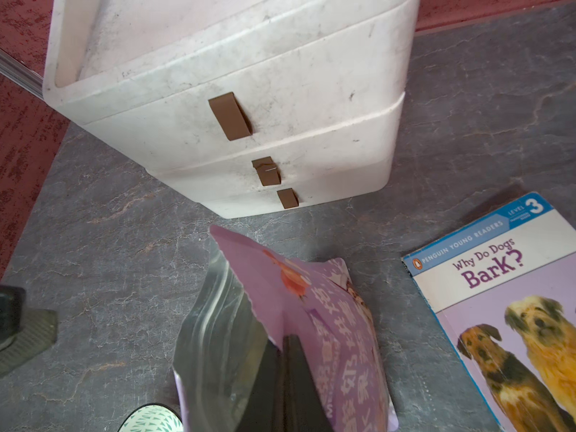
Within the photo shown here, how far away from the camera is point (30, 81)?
23.06 inches

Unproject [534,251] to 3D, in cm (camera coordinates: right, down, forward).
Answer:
(25.1, 3.4, 25.6)

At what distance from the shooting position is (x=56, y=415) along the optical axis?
1.224 feet

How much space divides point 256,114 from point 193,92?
48mm

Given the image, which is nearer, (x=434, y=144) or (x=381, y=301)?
(x=381, y=301)

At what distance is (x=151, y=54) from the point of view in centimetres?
15.1

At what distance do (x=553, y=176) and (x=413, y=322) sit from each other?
22.4 cm

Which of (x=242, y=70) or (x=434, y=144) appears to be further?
(x=434, y=144)

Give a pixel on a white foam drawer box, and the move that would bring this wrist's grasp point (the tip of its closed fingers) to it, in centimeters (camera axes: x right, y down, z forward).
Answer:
[238,94], offset (-3.3, -13.1, 7.7)

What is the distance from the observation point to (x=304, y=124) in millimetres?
207

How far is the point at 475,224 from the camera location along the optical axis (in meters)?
0.280

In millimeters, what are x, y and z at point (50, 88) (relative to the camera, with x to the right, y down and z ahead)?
(-180, -90, 176)

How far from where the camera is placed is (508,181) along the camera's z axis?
0.981 feet

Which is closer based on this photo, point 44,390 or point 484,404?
point 484,404

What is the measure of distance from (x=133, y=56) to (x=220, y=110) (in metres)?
0.077

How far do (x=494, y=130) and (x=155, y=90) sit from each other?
39.3 centimetres

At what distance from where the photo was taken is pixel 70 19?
0.637 ft

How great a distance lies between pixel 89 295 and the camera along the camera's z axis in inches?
16.92
